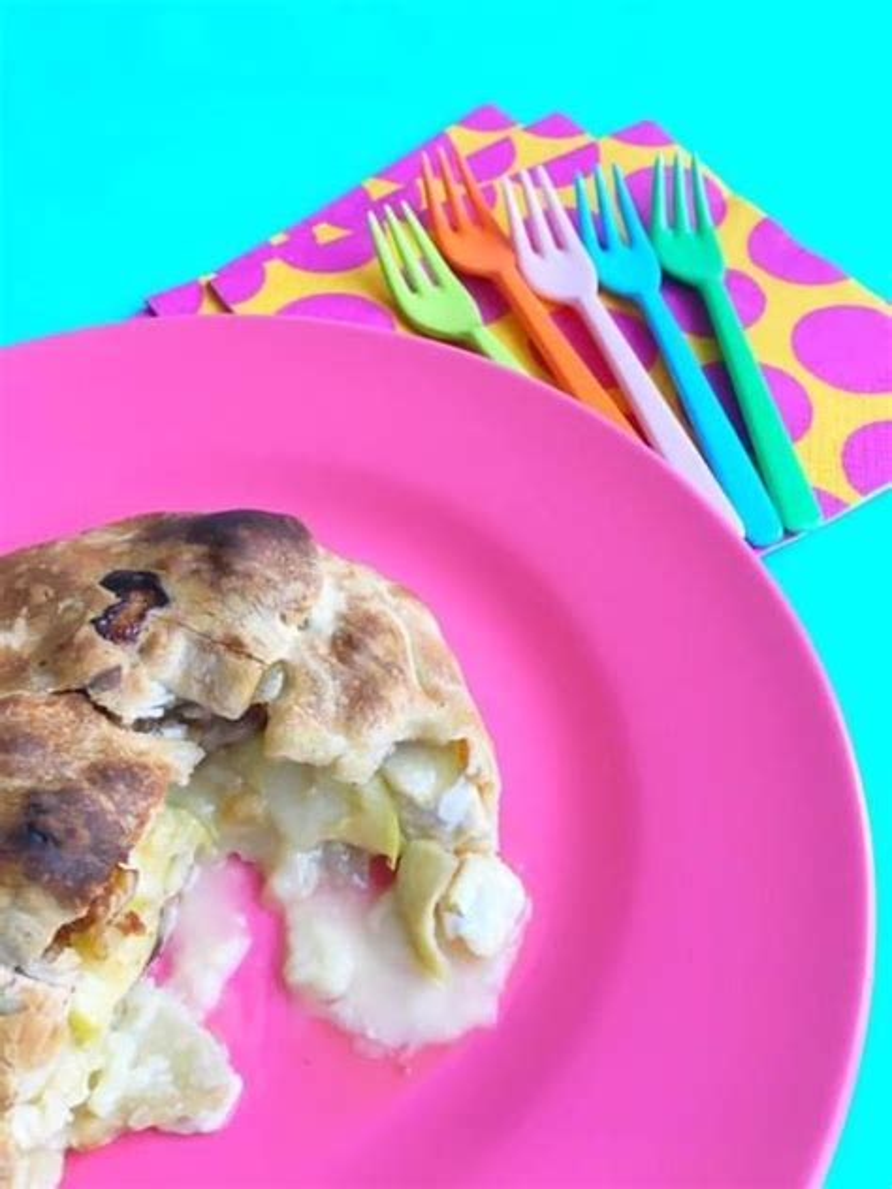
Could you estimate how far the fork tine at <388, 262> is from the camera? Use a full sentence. The range from the camera to the fork tine at <388, 262> is 61.4cm.
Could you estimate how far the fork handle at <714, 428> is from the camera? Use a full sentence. The range from the camera to the fork handle at <714, 428> is 57.8cm.
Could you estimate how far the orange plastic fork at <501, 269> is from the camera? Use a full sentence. The range from the camera to the orange plastic fork at <501, 269> is 61.6cm.
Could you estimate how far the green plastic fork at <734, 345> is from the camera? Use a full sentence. The range from the camera to the green plastic fork at <734, 345> is 59.6cm.
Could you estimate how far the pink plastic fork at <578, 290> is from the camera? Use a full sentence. The range from the camera to the pink plastic fork at <578, 290> is 61.0cm.
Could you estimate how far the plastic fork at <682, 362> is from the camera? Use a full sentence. The range from the camera to the plastic fork at <682, 362> is 59.2cm.
